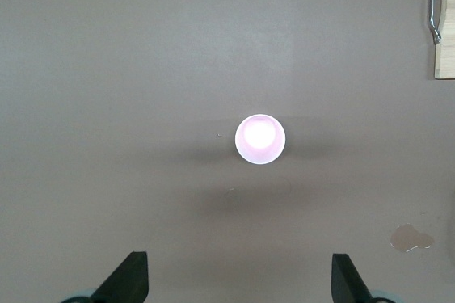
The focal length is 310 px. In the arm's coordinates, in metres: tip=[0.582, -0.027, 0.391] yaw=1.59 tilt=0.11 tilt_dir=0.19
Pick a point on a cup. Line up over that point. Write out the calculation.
Cup: pixel (261, 139)
Where the gripper would land: (250, 135)
Gap right in the image ≈ 0.018 m
Gap up in the image ≈ -0.007 m
Image right, in the arm's axes = (cos(yaw), sin(yaw)) = (cos(1.59), sin(1.59)) = (-0.019, 1.000)
Image up, in the arm's axes = (-sin(yaw), cos(yaw)) = (-1.000, -0.019)
Move = gap right · image right + gap up · image up = 0.018 · (-0.019, 1.000) + (-0.007) · (-1.000, -0.019) = (0.007, 0.018) m
Target = tip + move = (0.582, -0.027) + (0.007, 0.018) = (0.589, -0.009) m
Distance to move = √(0.007² + 0.018²) = 0.019 m
Lined up before moving (within 0.02 m)? 0.019 < 0.02, so yes
